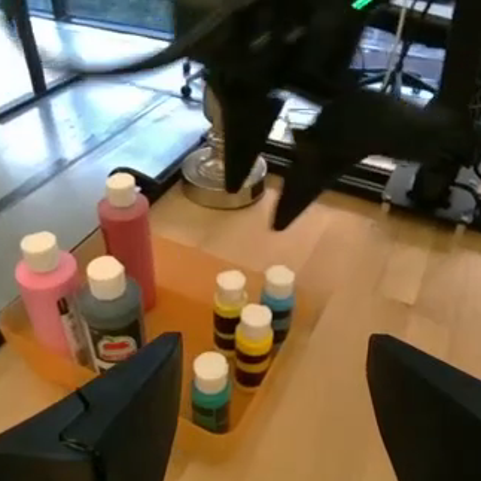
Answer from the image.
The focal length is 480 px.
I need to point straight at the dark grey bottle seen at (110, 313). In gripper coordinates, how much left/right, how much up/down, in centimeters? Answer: The in-plane displacement from the gripper axis to the dark grey bottle seen at (110, 313) amounts to 10.2 centimeters to the left and 10.2 centimeters down.
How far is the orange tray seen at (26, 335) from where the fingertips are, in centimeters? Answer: The orange tray seen at (26, 335) is 39.3 centimeters away.
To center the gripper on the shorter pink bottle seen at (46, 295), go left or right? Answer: Left for the shorter pink bottle seen at (46, 295).
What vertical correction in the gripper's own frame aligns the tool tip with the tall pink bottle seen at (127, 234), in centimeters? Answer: The up/down move of the end effector in its own frame that lines it up with the tall pink bottle seen at (127, 234) is 7.2 centimeters down.
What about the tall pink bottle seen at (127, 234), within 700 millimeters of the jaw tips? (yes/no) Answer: yes
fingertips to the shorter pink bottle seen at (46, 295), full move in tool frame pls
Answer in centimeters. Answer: The hand-frame displacement from the fingertips to the shorter pink bottle seen at (46, 295) is 15.9 centimeters to the left, 9.7 centimeters down and 26.2 centimeters forward.
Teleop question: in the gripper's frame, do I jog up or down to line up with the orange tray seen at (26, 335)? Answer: In gripper coordinates, the vertical direction toward the orange tray seen at (26, 335) is down.
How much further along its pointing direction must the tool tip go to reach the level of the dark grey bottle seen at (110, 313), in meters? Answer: 0.238 meters from the fingertips.
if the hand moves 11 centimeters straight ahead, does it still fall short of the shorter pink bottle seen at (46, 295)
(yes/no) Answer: yes
